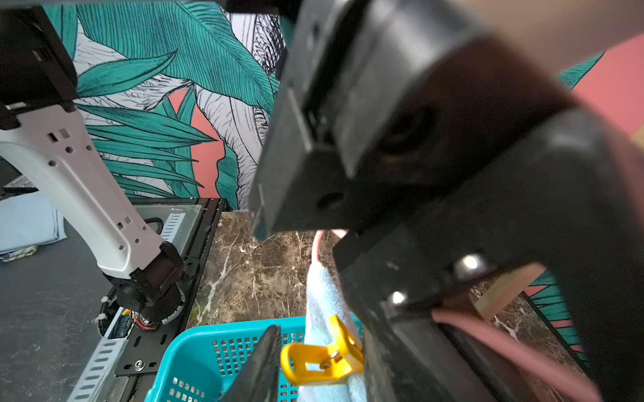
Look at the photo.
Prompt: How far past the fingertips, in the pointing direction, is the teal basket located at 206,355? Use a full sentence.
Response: Ignoring sideways offset, the teal basket located at 206,355 is ahead of the fingertips along the gripper's pointing direction by 12.9cm.

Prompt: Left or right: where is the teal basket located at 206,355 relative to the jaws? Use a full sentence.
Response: In the photo, the teal basket located at 206,355 is found to the left of the gripper.

